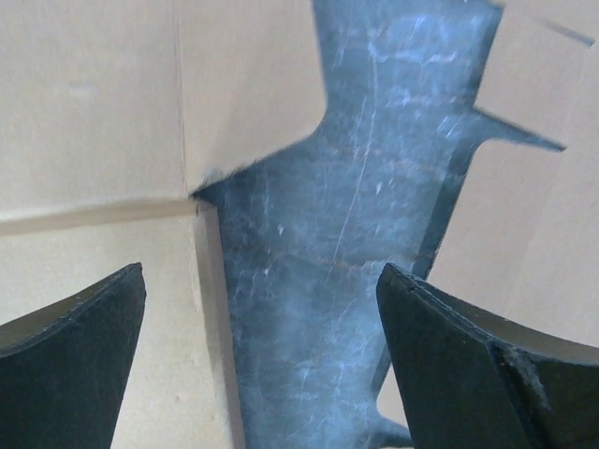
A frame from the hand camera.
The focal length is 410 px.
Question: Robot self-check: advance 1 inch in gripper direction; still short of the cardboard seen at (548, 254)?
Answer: yes

